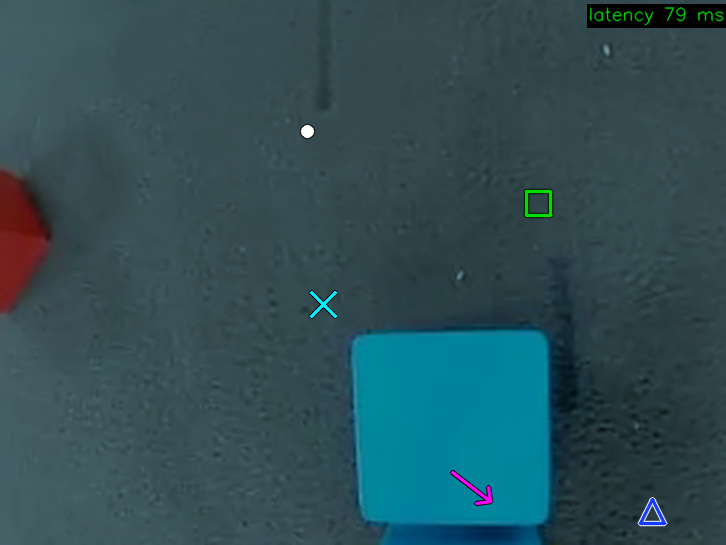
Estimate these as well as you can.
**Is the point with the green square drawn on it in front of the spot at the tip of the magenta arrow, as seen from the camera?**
No

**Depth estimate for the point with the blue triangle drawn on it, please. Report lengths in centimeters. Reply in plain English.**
Roughly 9.5 centimetres.

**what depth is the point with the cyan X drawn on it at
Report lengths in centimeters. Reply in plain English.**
The point with the cyan X drawn on it sits about 11.9 centimetres away.

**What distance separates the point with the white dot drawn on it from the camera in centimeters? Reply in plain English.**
That's 12.6 centimetres.

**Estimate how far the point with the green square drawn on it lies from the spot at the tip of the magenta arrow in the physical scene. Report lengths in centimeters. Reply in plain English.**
They're about 6.1 centimetres apart.

